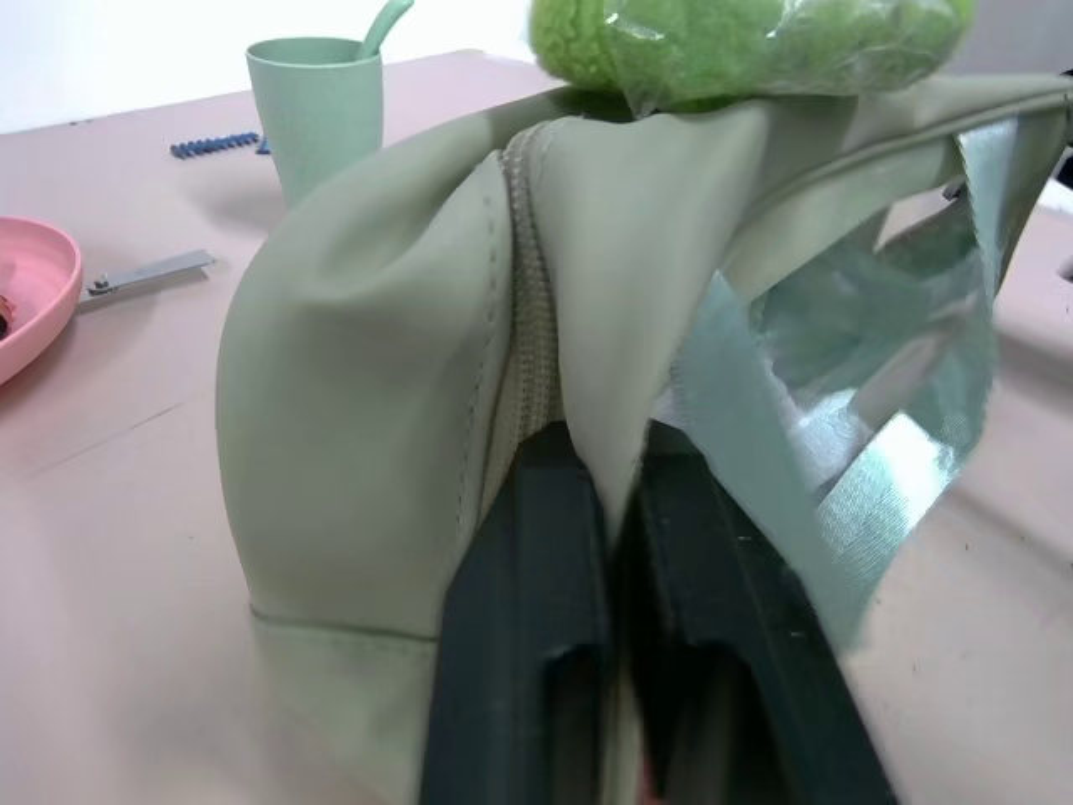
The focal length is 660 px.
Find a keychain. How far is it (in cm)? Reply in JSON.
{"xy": [740, 42], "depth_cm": 9.6}
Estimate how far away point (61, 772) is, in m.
0.165
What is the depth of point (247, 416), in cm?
10.7
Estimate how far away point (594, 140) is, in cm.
9.4
